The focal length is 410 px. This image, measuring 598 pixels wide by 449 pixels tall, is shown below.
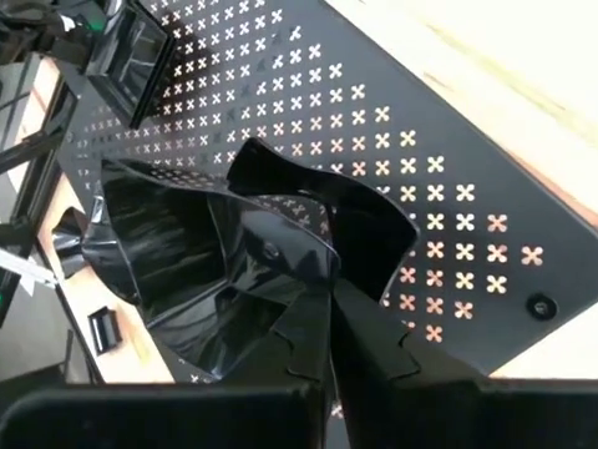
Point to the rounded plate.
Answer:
(157,275)

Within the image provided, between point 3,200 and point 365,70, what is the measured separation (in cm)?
87.1

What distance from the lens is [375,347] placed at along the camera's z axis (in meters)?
0.068

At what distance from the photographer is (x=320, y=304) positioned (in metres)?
0.087

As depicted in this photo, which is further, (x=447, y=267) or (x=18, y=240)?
(x=18, y=240)

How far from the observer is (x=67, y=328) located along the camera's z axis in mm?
2420

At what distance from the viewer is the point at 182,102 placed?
248 millimetres

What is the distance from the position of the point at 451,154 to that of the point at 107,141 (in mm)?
249

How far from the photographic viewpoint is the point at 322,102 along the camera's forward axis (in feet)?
0.617

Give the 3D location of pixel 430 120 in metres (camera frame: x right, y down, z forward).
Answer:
(0.052, -0.041, 0.159)

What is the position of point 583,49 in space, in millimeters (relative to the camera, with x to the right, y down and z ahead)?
(178, -109, 252)

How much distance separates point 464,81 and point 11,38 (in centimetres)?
50.6

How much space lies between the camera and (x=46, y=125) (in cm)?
62.2

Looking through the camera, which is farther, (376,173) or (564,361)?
(564,361)

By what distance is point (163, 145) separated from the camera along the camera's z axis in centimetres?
26.0

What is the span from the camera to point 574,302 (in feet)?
0.437

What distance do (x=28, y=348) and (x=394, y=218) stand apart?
3.385 meters

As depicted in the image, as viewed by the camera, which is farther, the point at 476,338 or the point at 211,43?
the point at 211,43
